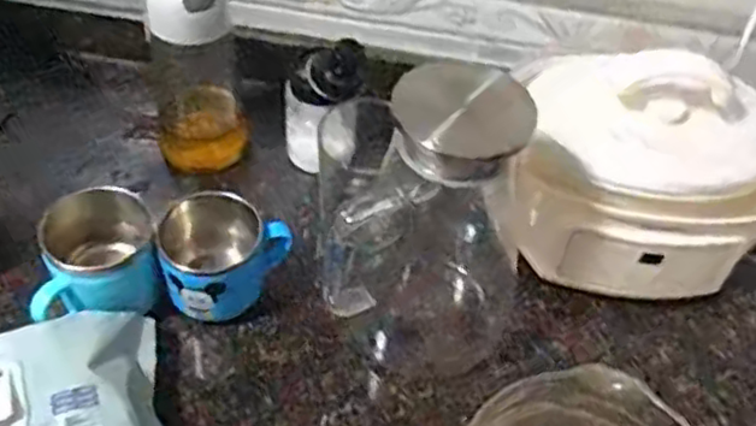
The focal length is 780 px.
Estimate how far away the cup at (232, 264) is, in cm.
62.6
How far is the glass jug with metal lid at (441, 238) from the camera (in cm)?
58.0
